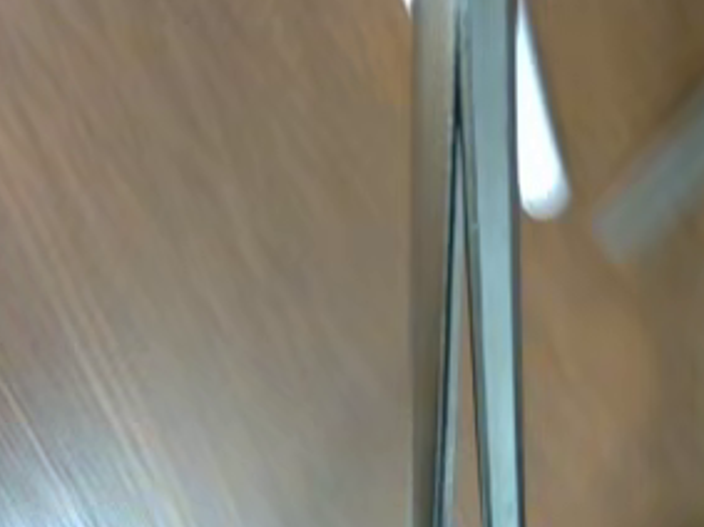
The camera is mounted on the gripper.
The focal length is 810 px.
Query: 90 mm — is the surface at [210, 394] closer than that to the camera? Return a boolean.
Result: False
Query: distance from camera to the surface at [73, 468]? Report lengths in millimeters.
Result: 182 mm
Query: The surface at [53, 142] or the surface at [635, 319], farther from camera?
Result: The surface at [635, 319]
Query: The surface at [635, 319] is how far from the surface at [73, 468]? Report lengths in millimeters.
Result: 132 mm
